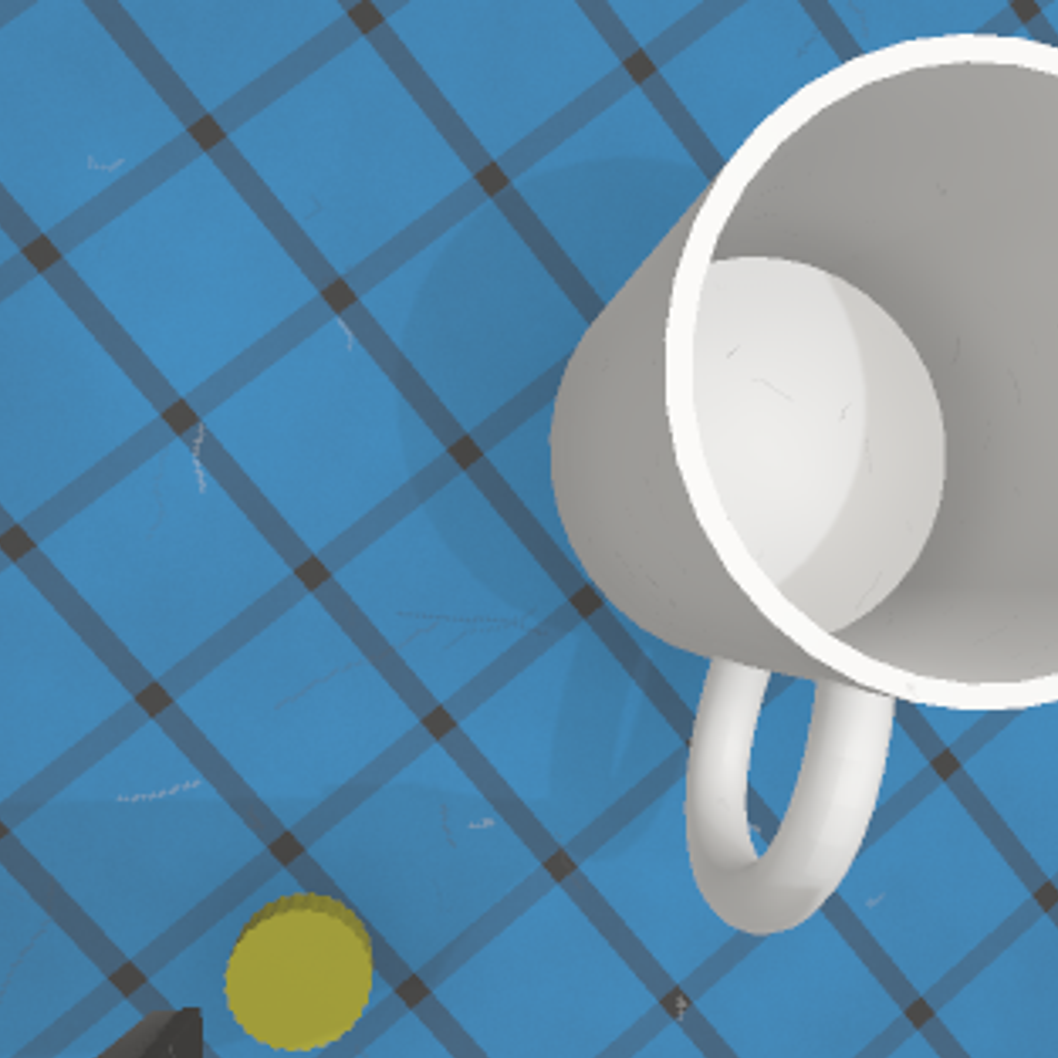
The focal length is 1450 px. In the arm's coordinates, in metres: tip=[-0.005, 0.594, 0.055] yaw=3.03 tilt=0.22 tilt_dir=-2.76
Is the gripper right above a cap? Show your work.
Cap: pixel (299, 971)
Spot straight below the gripper: (514, 815)
Gap right in the picture ≈ -0.036 m
Gap up in the picture ≈ -0.023 m
Picture right, in the arm's axes = (cos(yaw), sin(yaw)) = (cos(3.03), sin(3.03)) = (-0.994, 0.111)
Picture up, in the arm's axes = (-sin(yaw), cos(yaw)) = (-0.111, -0.994)
Move = gap right × picture right + gap up × picture up = -0.036 × (-0.994, 0.111) + (-0.023) × (-0.111, -0.994) = (0.038, 0.019) m
Target = tip + move = (-0.005, 0.594) + (0.038, 0.019) = (0.033, 0.613) m
Distance to move = √(0.038² + 0.019²) = 0.042 m
Lined up (within 0.02 m)? 0.042 ≥ 0.02, so no
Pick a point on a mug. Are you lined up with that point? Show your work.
Mug: pixel (924, 420)
Spot straight below the gripper: (514, 815)
Gap right in the picture ≈ 0.074 m
Gap up in the picture ≈ 0.072 m
Picture right, in the arm's axes = (cos(yaw), sin(yaw)) = (cos(3.03), sin(3.03)) = (-0.994, 0.111)
Picture up, in the arm's axes = (-sin(yaw), cos(yaw)) = (-0.111, -0.994)
Move = gap right × picture right + gap up × picture up = 0.074 × (-0.994, 0.111) + 0.072 × (-0.111, -0.994) = (-0.082, -0.063) m
Target = tip + move = (-0.005, 0.594) + (-0.082, -0.063) = (-0.087, 0.531) m
Distance to move = √((-0.082)² + (-0.063)²) = 0.103 m
Lined up (within 0.02 m)? 0.103 ≥ 0.02, so no
